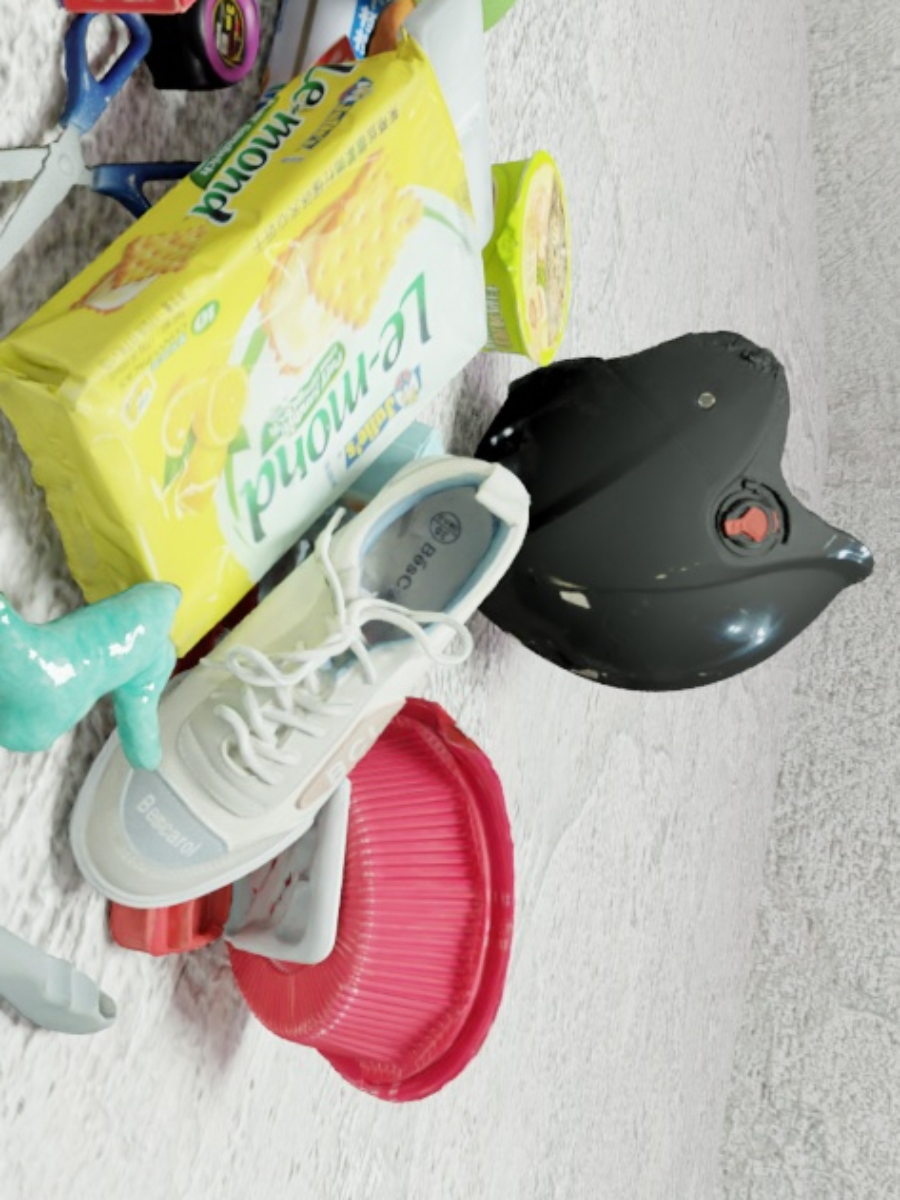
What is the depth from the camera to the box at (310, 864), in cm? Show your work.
Opposite edges: (223, 642), (161, 956)
Real size parallel to the image plane ≈ 14.4 cm
Apparent size = √((223 − 161)² + (956 − 642)²) = 320 px
Focal length ≈ 1750 px
Depth = focal length × real size / apparent size = 1750 × 14.4 / 320 = 78.8 cm
